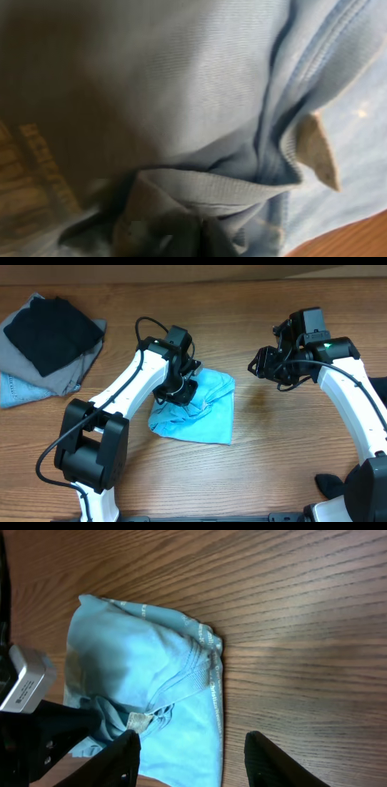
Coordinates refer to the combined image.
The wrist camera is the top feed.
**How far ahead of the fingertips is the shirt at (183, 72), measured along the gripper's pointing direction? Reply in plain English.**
Counting only the direction the gripper points, the shirt at (183, 72) is ahead of the jaw tips by 1.9 centimeters.

